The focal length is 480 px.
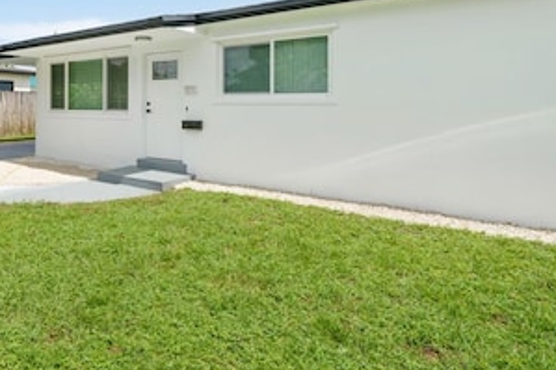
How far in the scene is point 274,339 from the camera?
12.7ft

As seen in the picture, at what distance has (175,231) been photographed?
19.7ft

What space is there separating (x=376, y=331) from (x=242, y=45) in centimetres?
645

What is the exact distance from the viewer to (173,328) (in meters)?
3.87

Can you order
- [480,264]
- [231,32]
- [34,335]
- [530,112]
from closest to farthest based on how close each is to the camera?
[34,335], [480,264], [530,112], [231,32]

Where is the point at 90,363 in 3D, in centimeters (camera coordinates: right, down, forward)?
(-133, 123, 335)

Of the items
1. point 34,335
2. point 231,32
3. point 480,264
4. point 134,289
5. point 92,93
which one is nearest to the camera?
point 34,335

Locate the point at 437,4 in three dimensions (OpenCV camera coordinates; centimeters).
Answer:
(224, -268, 742)

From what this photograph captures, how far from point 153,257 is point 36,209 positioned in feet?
9.17

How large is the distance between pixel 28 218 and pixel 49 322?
9.70 feet

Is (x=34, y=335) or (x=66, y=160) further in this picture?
(x=66, y=160)

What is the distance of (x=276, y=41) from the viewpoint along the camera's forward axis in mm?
8804

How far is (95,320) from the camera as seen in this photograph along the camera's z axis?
383 centimetres

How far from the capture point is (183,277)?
470 cm

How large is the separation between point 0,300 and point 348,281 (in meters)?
3.15

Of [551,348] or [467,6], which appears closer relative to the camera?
[551,348]

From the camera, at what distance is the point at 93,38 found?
31.0 feet

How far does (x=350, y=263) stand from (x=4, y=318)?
3.33m

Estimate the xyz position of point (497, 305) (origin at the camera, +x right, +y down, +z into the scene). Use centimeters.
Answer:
(170, 93, 475)

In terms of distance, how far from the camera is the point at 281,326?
4063 mm

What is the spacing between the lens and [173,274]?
187 inches

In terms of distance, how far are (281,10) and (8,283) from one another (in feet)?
20.5

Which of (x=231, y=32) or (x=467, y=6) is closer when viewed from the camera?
(x=467, y=6)
